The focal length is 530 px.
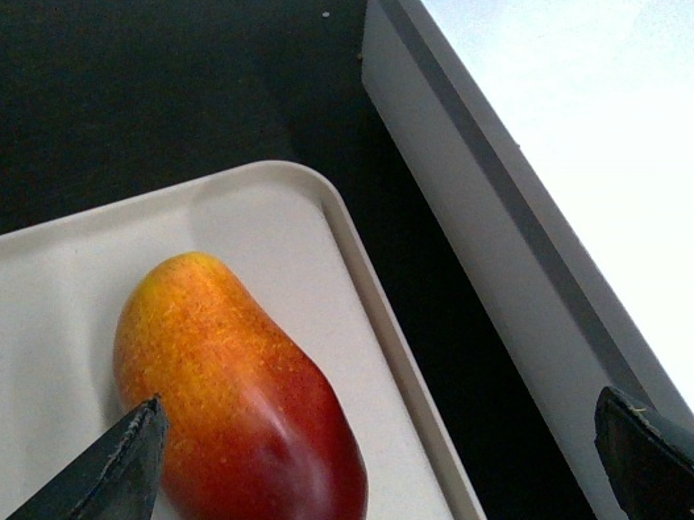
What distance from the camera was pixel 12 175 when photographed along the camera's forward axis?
25.5 cm

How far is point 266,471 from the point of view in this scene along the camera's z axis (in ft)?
0.456

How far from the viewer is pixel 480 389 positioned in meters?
0.207

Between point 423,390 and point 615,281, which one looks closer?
point 615,281

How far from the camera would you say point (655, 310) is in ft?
0.424

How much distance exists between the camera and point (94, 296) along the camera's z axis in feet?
0.729

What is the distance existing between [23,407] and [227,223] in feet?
0.367

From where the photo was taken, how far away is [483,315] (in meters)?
0.221

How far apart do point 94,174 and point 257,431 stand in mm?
175

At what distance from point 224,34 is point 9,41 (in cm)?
12.2

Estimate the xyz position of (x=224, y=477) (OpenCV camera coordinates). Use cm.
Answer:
(-3.3, 5.8, 13.7)

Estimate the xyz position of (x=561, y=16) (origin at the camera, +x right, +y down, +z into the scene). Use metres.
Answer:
(0.070, -0.080, 0.180)

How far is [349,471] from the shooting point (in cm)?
15.1

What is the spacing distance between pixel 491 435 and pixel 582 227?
0.312ft

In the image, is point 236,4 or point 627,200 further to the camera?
point 236,4

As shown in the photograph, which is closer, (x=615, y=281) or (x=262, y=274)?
(x=615, y=281)

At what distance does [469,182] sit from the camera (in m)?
0.184

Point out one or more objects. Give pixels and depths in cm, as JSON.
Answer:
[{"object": "tray", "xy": [3, 361], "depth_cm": 20.8}]
